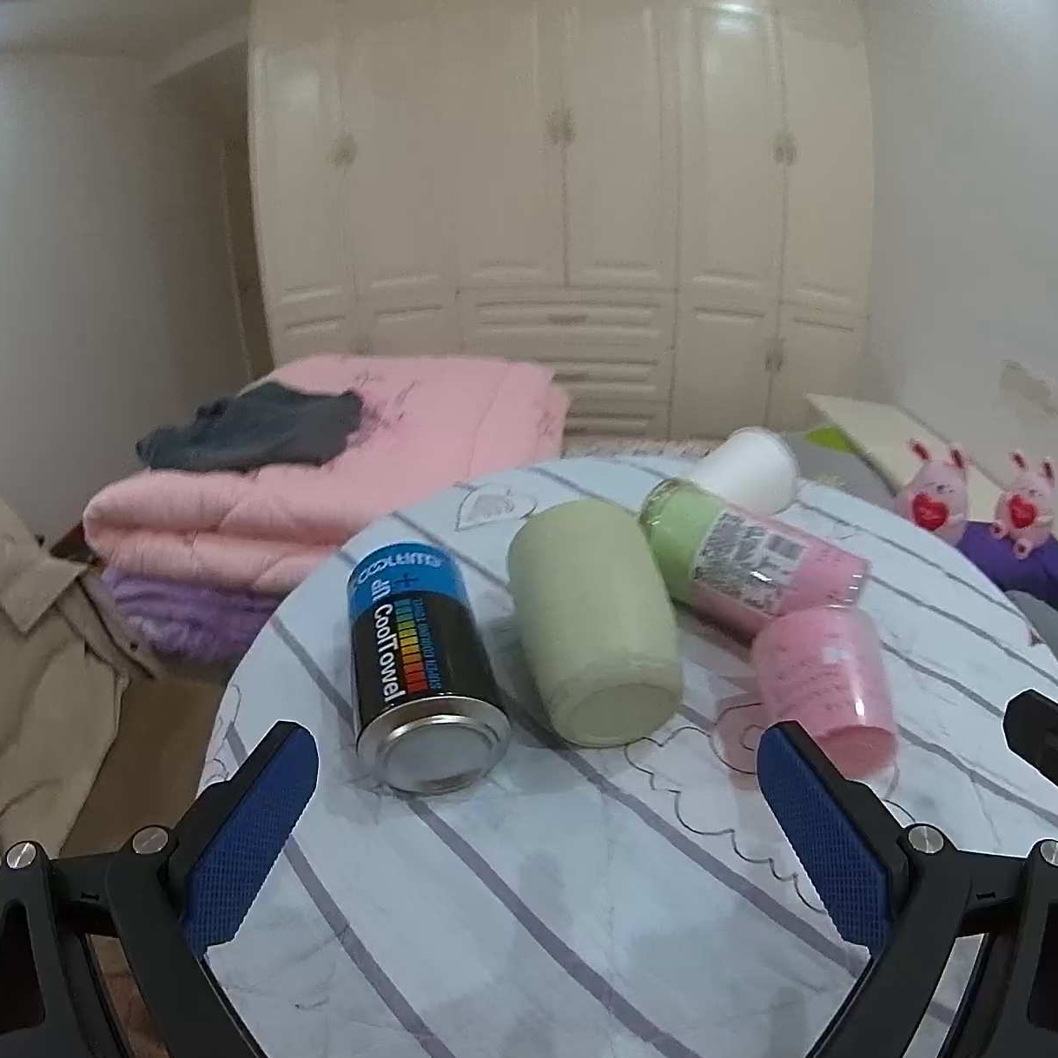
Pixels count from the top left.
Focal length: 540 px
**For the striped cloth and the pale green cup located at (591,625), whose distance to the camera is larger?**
the pale green cup

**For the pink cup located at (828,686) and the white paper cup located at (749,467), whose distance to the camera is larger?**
the white paper cup

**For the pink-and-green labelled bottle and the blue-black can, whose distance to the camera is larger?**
the pink-and-green labelled bottle

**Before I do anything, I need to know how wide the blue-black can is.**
about 5.8 centimeters

